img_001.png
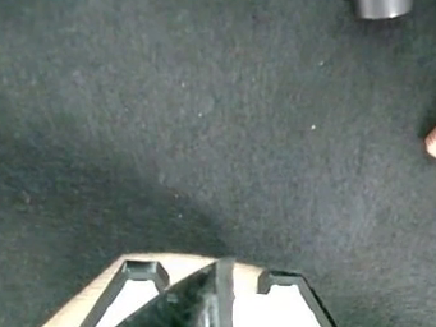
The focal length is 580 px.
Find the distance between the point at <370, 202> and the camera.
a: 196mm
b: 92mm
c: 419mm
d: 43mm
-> a
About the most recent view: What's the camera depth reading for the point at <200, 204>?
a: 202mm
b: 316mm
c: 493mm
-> a
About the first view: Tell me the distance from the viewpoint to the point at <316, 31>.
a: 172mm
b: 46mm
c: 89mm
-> a
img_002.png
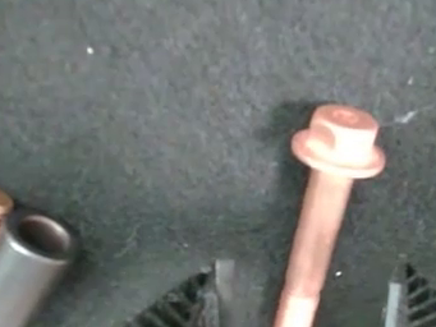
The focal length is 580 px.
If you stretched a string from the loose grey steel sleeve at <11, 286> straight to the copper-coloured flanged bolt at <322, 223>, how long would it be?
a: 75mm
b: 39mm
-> a
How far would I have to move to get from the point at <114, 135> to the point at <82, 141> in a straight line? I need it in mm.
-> 8mm.
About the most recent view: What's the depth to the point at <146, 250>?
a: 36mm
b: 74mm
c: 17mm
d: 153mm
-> d
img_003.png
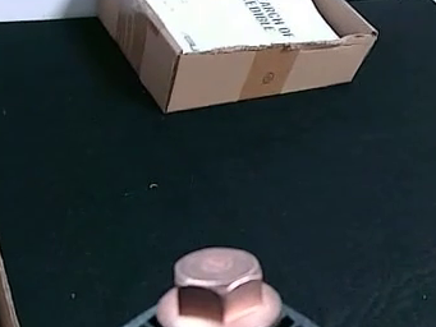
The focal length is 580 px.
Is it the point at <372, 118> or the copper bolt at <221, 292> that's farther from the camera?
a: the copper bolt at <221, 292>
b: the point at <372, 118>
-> b
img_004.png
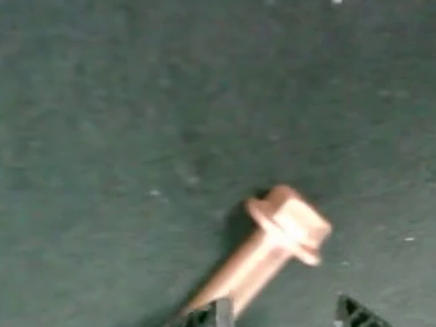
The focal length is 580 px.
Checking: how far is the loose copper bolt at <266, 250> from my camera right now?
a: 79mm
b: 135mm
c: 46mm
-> b
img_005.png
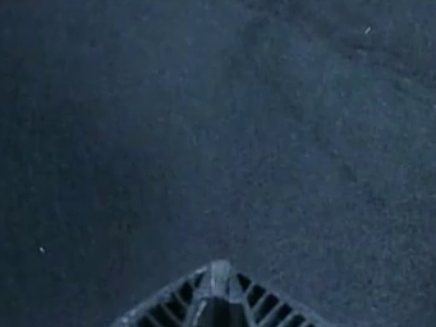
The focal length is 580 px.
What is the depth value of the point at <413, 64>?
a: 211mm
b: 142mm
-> a
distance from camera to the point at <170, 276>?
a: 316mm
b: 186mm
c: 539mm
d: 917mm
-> b
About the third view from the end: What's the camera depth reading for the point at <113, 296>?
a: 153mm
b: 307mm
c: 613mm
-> b
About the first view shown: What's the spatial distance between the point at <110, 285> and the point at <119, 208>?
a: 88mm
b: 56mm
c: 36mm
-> c
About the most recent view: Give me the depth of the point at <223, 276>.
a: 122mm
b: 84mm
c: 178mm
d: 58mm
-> a
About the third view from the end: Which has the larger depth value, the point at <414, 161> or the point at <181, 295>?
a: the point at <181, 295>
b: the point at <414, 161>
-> b
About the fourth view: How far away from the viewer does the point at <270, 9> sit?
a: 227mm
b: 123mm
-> b
